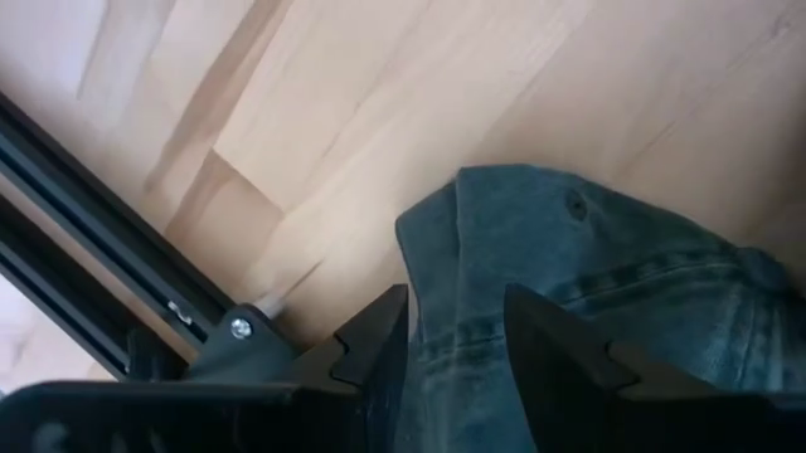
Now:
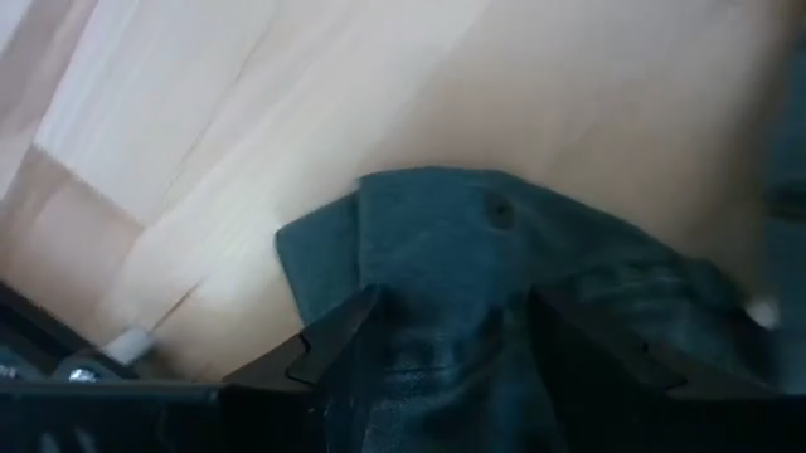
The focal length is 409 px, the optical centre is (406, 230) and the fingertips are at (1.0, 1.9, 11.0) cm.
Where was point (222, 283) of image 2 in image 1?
[343, 257]
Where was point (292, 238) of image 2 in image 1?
[407, 221]
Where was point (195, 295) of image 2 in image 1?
[321, 267]
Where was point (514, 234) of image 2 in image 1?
[585, 226]
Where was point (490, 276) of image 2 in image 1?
[563, 260]
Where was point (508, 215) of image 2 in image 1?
[582, 209]
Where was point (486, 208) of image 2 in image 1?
[566, 202]
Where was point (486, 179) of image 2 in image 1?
[565, 178]
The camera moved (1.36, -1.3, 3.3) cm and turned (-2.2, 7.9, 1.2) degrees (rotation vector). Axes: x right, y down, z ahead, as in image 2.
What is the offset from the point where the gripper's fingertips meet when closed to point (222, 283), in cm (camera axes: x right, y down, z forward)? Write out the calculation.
Same point in image 1: (343, 257)
Lens distortion: small
With the camera's turn undone = (343, 257) rotated by (2.2, -7.9, -1.2) degrees = (284, 244)
Parallax in x = 284 - 222 = 62 px
Pixels from centre = 284 - 406 = -122 px
Depth = (focal length × move right - pixels from centre × move ahead) / parallax = (409 × 1.36 - (-122) × 3.3) / 62 = (556.24 - (-402.6)) / 62 = 958.84 / 62 = 15.5 cm
Right of the camera = (x - centre x) × depth / focal length = (222 - 406) × 15.5 / 409 = -7.0 cm
Down from the camera = (y - centre y) × depth / focal length = (283 - 230) × 15.5 / 409 = 2.0 cm
From the fingertips = (right, down, depth) - fingertips = (-7.0, 2.0, 15.5) - (1.0, 1.9, 11.0) = (-8.0, 0.1, 4.5) cm
Is that point where the fingertips would close? no
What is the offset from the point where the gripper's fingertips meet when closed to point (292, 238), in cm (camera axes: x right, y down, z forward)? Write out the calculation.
Same point in image 1: (407, 221)
Lens distortion: small
With the camera's turn undone = (407, 221) rotated by (2.2, -7.9, -1.2) degrees = (350, 206)
Parallax in x = 350 - 292 = 58 px
Pixels from centre = 350 - 406 = -56 px
Depth = (focal length × move right - pixels from centre × move ahead) / parallax = (409 × 1.36 - (-56) × 3.3) / 58 = (556.24 - (-184.8)) / 58 = 741.04 / 58 = 12.8 cm
Right of the camera = (x - centre x) × depth / focal length = (292 - 406) × 12.8 / 409 = -3.6 cm
Down from the camera = (y - centre y) × depth / focal length = (238 - 230) × 12.8 / 409 = 0.3 cm
From the fingertips = (right, down, depth) - fingertips = (-3.6, 0.3, 12.8) - (1.0, 1.9, 11.0) = (-4.6, -1.6, 1.8) cm
Is that point where the fingertips would close? no
